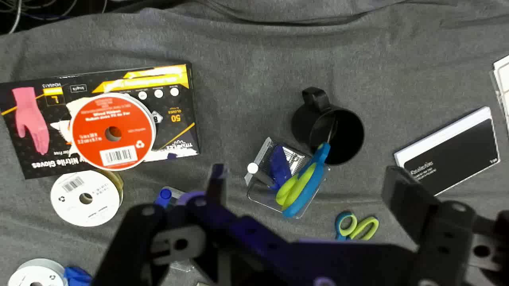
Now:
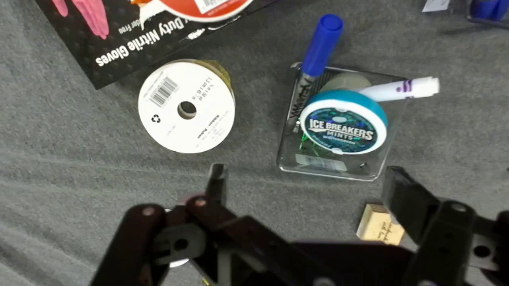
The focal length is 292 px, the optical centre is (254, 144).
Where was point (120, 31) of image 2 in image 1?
[54, 153]
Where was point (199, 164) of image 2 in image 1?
[84, 233]
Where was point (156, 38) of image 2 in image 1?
[76, 162]
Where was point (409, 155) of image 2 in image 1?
hidden
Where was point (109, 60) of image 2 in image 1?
[40, 166]
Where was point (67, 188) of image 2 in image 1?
out of view
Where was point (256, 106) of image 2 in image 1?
[137, 204]
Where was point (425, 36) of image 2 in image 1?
[247, 189]
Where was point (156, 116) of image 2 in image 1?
[62, 197]
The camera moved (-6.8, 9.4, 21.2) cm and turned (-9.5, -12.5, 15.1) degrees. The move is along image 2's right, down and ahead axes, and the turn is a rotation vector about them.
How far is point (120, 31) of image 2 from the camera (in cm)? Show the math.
Match in image 1: (54, 153)
Lens distortion: small
Corrected for the turn = (54, 153) rotated by (9.5, 12.5, -15.1) degrees = (139, 145)
Shift in y = 145 - 31 = 114 px
Pixels from centre = 145 - 144 = 1 px
Depth = (focal length * move down - pixels from centre * move ahead) / shift = (292 * 9.4 - 1 * 21.2) / 114 = (2744.8 - 21.2) / 114 = 2723.6 / 114 = 23.9 cm
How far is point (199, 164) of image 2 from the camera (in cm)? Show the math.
Match in image 1: (84, 233)
Lens distortion: small
Corrected for the turn = (84, 233) rotated by (9.5, 12.5, -15.1) degrees = (184, 205)
Shift in y = 205 - 164 = 41 px
Pixels from centre = 205 - 144 = 61 px
Depth = (focal length * move down - pixels from centre * move ahead) / shift = (292 * 9.4 - 61 * 21.2) / 41 = (2744.8 - 1293.2) / 41 = 1451.6 / 41 = 35.4 cm
